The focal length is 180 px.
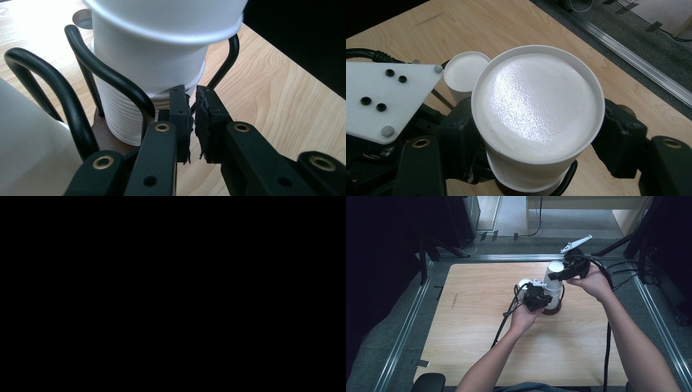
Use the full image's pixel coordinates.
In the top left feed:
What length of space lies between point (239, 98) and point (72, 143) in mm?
221

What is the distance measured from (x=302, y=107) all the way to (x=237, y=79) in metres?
0.11

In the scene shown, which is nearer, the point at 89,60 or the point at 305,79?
the point at 89,60

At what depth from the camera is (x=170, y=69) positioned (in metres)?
0.09

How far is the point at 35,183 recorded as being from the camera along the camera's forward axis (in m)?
0.07

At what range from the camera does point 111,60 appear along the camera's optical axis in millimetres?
93

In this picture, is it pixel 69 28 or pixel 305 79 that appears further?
pixel 305 79

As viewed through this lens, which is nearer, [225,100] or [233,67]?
[225,100]

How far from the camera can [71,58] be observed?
0.753 feet

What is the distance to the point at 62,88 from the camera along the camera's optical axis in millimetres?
66

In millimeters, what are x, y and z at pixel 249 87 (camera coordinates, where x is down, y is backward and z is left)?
(-17, -273, -118)

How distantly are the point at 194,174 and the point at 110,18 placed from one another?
16.9cm

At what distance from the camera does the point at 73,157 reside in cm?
9.9

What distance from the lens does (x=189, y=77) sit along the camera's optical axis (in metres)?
0.10

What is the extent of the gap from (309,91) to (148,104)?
1.094 ft

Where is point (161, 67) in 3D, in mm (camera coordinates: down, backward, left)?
(-16, -91, 6)

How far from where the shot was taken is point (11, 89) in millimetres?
60

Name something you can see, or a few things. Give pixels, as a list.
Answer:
- black wire holder (110, 77)
